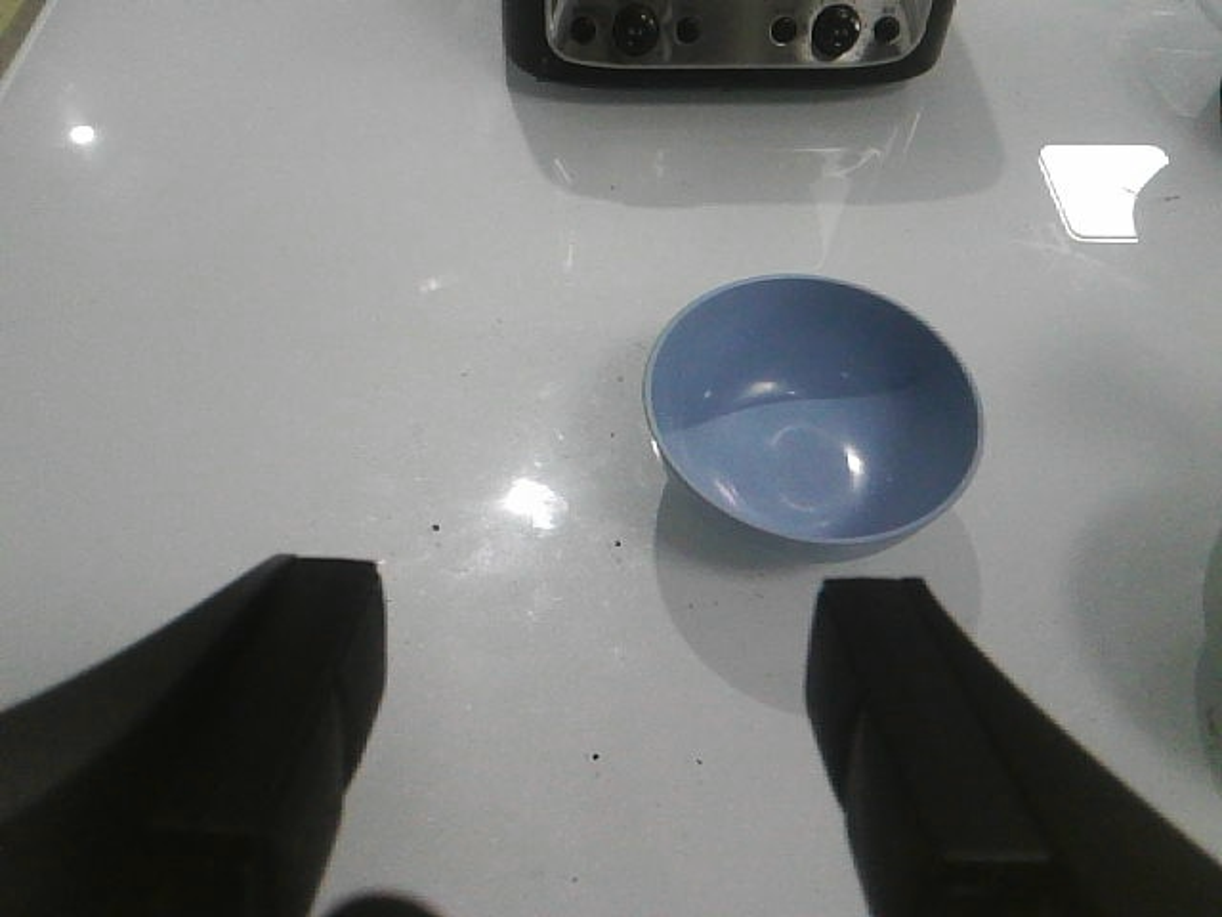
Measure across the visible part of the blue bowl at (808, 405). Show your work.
True size ≈ 13.3 cm
Edge pixels: (648, 364), (977, 455)
Size in pixels = √((977 - 648)² + (455 - 364)²) = 341 px
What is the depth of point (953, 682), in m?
0.091
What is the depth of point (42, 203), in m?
0.514
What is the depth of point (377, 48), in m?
0.604
